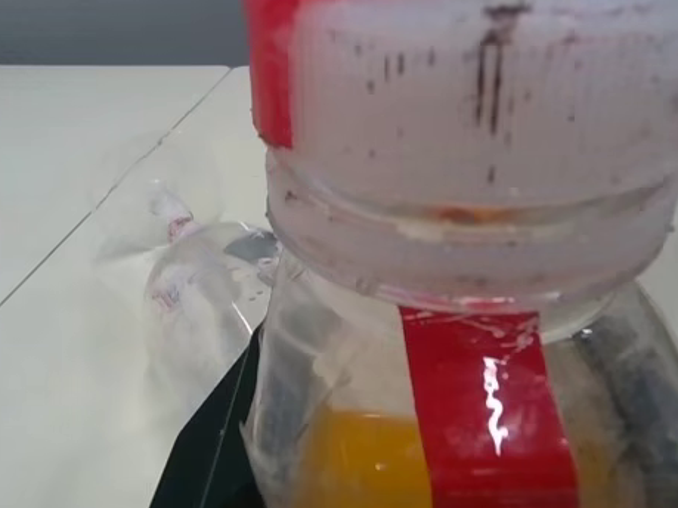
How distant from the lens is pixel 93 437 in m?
0.226

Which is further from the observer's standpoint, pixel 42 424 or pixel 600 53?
pixel 42 424

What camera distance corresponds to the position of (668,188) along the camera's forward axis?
0.062 metres

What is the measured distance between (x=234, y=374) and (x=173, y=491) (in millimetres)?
17

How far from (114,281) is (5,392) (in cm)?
7.7

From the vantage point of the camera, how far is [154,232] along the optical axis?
0.339m

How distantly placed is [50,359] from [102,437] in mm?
58

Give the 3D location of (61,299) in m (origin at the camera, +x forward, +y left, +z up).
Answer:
(0.300, 0.138, -0.023)

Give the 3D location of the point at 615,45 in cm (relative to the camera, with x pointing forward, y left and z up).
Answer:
(5.4, -2.7, 2.0)

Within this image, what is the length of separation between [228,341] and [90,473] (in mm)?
71

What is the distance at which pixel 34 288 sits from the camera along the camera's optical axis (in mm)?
309

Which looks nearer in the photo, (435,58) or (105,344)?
(435,58)

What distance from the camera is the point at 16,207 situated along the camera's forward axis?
14.97 inches

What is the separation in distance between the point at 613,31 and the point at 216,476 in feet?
0.199

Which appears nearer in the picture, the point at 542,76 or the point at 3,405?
the point at 542,76

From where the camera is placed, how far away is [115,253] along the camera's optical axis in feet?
1.081

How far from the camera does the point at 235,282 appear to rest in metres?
0.215

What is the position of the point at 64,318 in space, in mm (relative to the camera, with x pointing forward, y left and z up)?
(288, 131, -31)

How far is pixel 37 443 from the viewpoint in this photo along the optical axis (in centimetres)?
22.5

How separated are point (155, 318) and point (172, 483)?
0.168 m

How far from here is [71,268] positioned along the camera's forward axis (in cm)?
32.2
